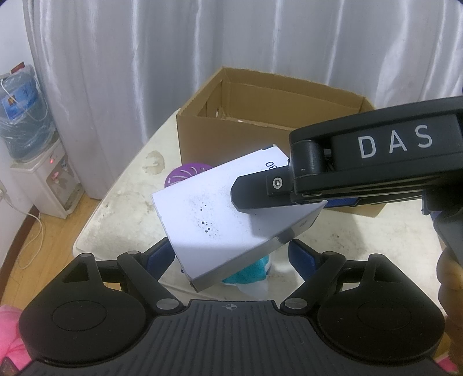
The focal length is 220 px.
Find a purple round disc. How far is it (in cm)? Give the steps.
Position in the image: (184, 171)
Edges: (165, 179), (204, 163)
Apparent span = √((204 − 165)² + (179 − 163)²) = 42 px
Actual span ≈ 5.1 cm
Distance from the camera = focal length × actual span ÷ apparent span = 220 × 5.1 ÷ 42 = 26.7 cm
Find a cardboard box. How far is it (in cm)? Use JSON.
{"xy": [243, 111], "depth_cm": 43.2}
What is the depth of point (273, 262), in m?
0.24
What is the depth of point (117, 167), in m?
0.71
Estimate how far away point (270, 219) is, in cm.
12.4
